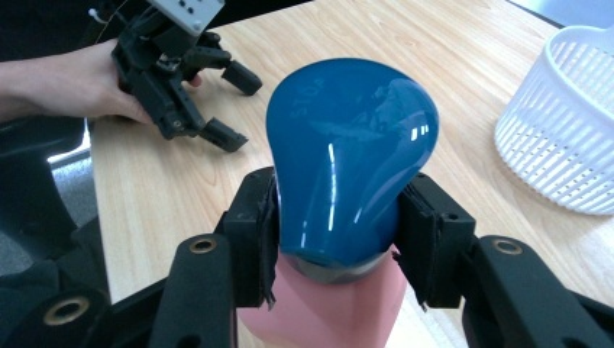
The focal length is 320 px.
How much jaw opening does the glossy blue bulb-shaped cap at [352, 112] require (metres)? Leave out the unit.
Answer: 0.036
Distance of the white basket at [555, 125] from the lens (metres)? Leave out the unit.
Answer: 0.231
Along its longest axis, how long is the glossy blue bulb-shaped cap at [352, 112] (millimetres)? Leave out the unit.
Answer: 54
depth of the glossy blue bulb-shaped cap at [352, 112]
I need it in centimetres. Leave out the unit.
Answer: 7.6
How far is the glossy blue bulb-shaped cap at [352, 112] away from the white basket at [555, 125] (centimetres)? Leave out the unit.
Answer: 23.4
